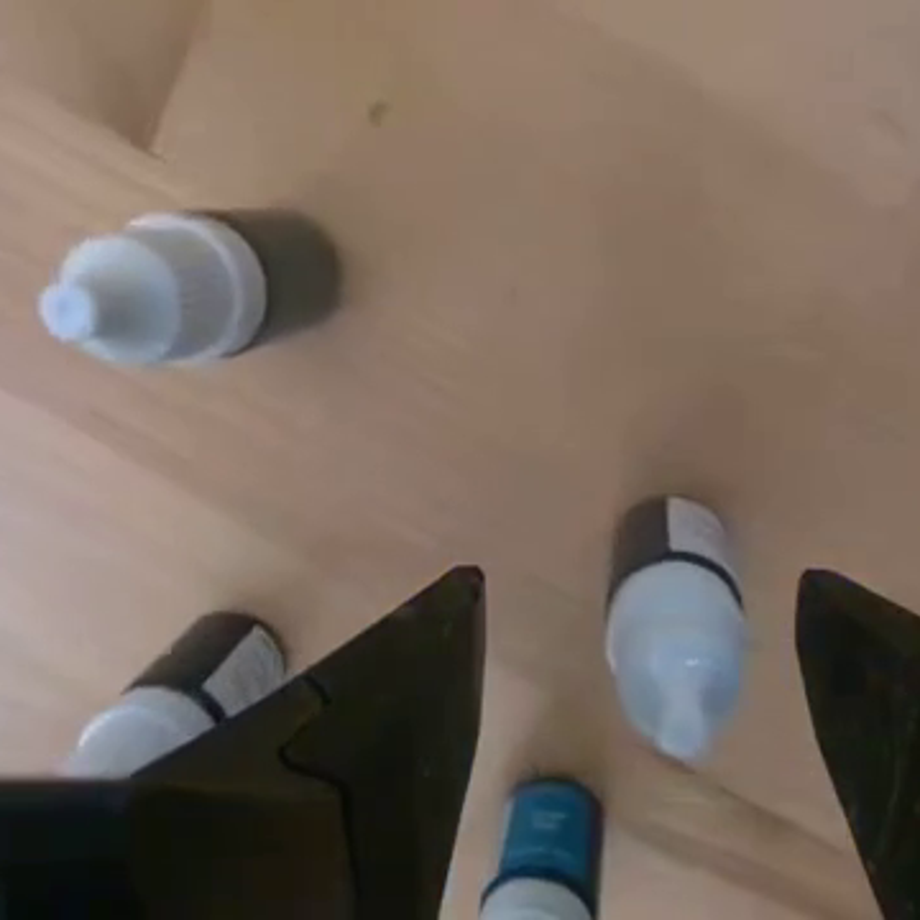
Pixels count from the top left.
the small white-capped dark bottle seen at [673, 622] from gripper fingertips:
0.006 meters
